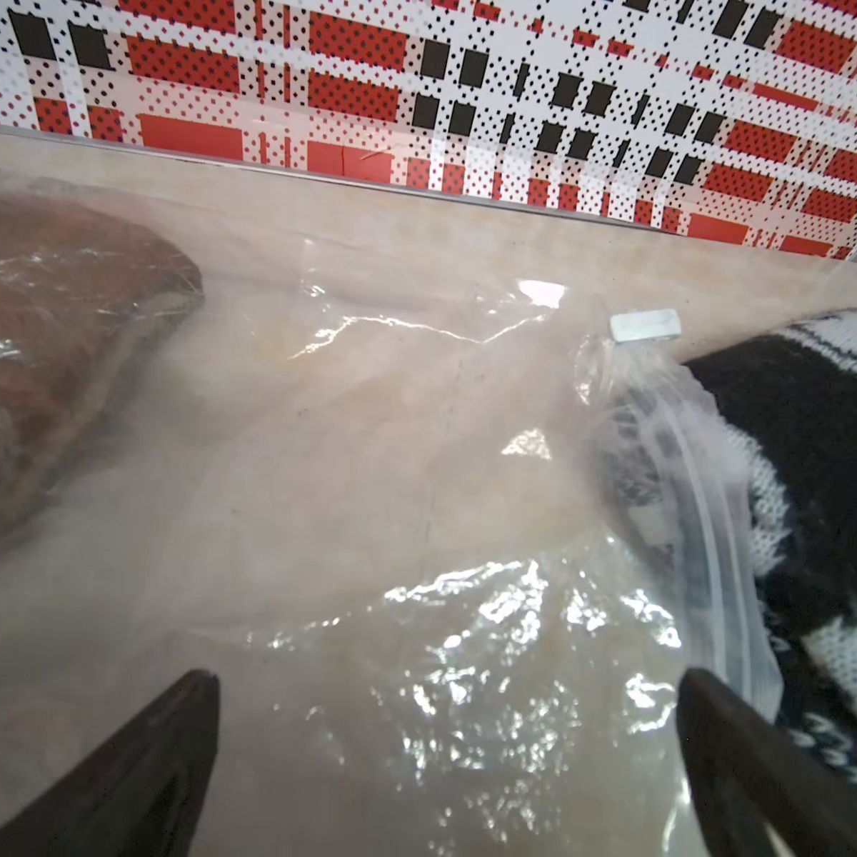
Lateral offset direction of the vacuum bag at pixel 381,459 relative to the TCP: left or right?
left
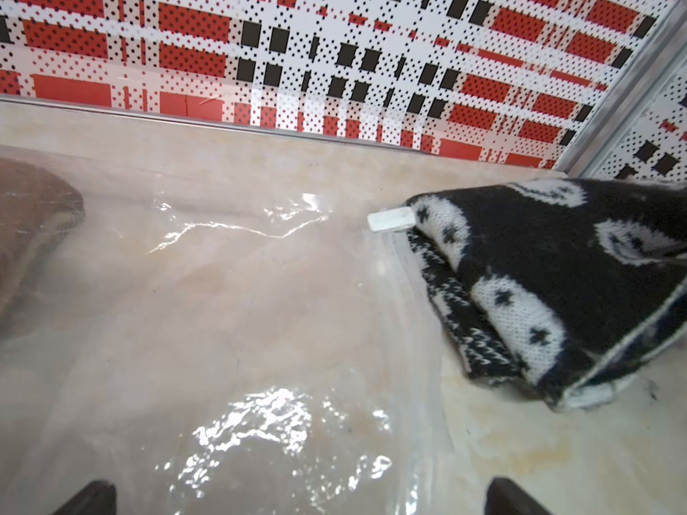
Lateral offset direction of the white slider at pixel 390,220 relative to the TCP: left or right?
right
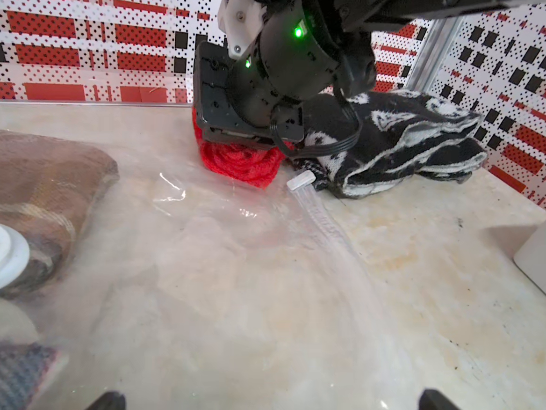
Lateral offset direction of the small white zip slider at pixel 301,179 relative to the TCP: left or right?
right
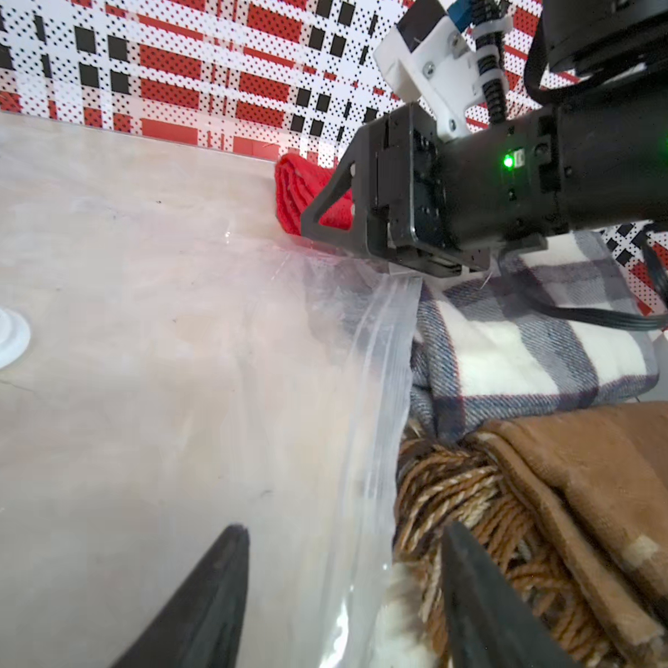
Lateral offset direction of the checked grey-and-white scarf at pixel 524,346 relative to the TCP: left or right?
right
